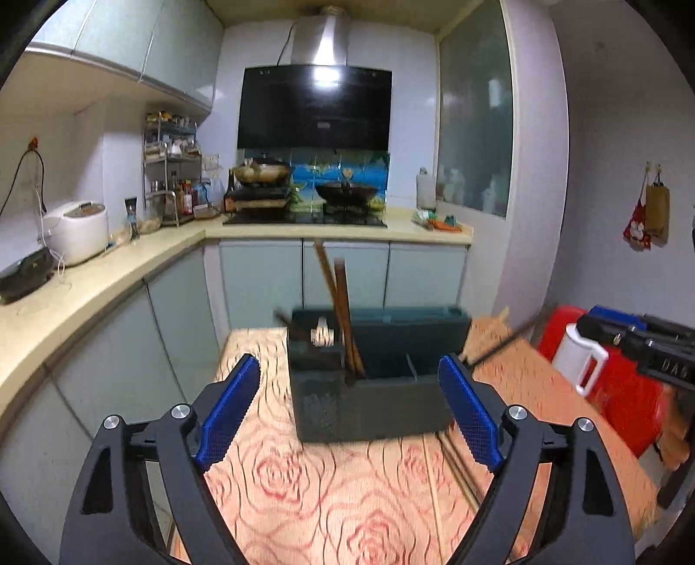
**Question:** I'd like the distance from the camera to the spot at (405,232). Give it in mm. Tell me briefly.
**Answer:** About 1104 mm.

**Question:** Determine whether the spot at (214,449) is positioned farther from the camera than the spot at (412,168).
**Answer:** Nope

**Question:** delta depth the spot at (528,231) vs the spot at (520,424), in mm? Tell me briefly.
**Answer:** Around 785 mm deeper.

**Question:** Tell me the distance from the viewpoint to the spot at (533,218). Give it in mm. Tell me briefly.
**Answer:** The spot at (533,218) sits about 826 mm away.

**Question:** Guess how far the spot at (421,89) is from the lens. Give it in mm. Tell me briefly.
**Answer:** About 1300 mm.

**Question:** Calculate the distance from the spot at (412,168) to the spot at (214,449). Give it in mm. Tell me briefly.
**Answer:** Somewhere around 1706 mm.

